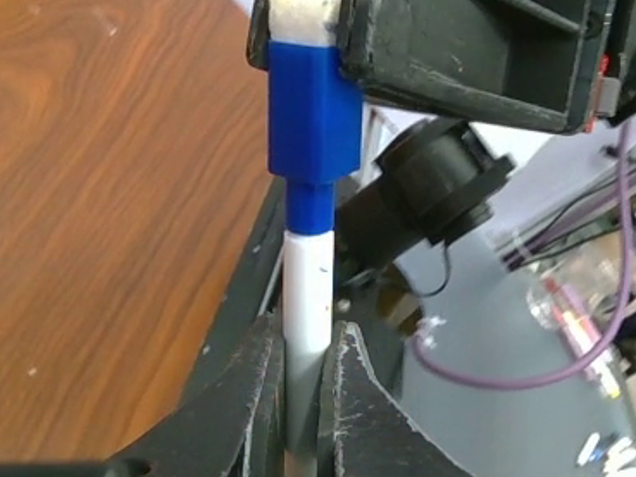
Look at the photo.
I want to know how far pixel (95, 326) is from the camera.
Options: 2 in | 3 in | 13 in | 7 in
13 in

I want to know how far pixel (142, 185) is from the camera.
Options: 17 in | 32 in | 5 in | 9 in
17 in

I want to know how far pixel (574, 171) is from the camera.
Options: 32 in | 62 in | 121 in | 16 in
32 in

